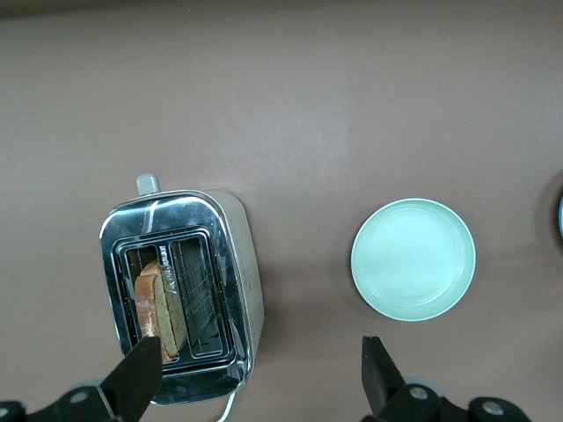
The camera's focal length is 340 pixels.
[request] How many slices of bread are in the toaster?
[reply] One slice.
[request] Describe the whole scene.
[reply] A toaster with a shiny metal top and pale sides sits on a plain greyish-brown surface, with bread in one of its slots. To its right is an empty, round, pale green plate, and the edge of a blue object shows at the far right. Two dark gripper fingers reach in from the bottom of the view.
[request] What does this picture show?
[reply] It shows a toaster holding bread and a pale green plate on a plain surface, with dark gripper fingers at the bottom edge.
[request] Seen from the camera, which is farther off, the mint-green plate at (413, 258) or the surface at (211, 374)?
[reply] The mint-green plate at (413, 258)
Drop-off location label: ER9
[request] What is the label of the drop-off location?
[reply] The drop-off location label is ER9.
